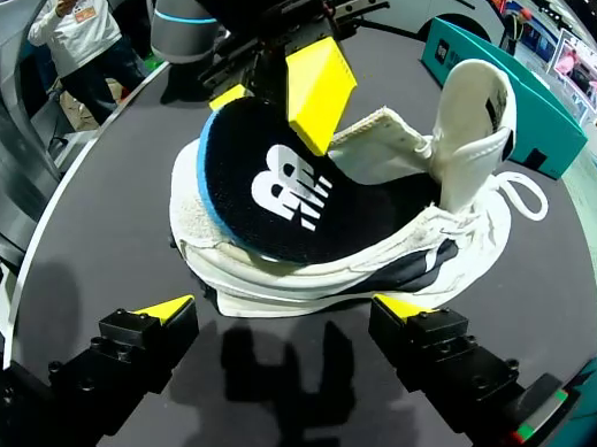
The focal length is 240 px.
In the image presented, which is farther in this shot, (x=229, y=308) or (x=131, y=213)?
(x=131, y=213)

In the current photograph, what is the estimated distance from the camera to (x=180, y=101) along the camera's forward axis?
0.322 meters

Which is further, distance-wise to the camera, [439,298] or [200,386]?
[439,298]

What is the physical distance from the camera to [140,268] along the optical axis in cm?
18.7

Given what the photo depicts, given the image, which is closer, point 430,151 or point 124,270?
point 430,151

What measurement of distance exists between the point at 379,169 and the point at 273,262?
0.296ft

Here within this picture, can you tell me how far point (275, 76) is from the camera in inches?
4.55

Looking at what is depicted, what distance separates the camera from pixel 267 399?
14.3 cm

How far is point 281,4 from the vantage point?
0.320 feet

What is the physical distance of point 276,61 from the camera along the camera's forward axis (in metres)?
0.114

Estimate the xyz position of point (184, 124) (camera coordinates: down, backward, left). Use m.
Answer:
(-0.135, -0.289, 0.155)

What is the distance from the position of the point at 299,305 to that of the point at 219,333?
69mm

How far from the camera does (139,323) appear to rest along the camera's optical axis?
0.214 feet

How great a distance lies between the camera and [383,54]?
46.6cm

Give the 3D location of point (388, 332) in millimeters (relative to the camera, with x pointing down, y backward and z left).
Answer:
(47, -92, -39)

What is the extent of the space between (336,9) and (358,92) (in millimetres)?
277

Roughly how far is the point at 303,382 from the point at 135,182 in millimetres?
269

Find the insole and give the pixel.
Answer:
(290, 195)
